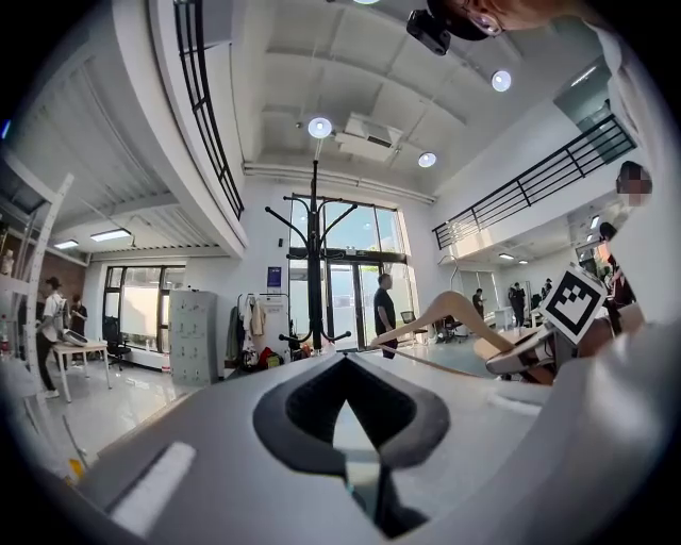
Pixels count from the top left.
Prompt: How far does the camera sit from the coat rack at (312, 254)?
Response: 620 mm

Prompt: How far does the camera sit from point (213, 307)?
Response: 2630 mm

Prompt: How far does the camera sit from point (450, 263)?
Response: 4611 mm

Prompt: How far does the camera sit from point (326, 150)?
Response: 4039 mm

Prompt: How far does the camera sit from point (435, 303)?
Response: 292 mm

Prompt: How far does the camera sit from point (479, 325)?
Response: 227 mm

